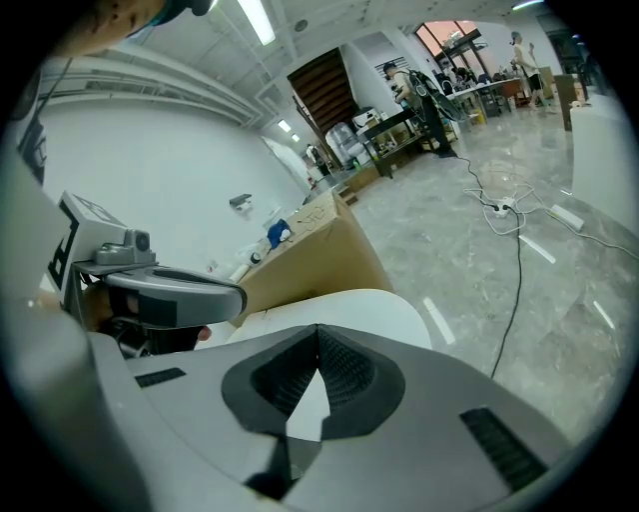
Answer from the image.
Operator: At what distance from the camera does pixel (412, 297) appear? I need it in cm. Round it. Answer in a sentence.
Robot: The range from the camera to pixel (412, 297) is 74 cm.
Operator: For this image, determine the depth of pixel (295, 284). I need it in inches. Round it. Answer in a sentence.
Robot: The z-distance from the camera to pixel (295, 284) is 21 in.
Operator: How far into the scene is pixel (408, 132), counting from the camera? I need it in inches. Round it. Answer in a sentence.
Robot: The z-distance from the camera to pixel (408, 132) is 82 in.
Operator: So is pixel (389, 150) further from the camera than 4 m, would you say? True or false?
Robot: False
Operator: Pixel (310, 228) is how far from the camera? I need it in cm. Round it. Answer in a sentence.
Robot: The range from the camera to pixel (310, 228) is 49 cm.
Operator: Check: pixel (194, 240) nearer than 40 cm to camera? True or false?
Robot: False
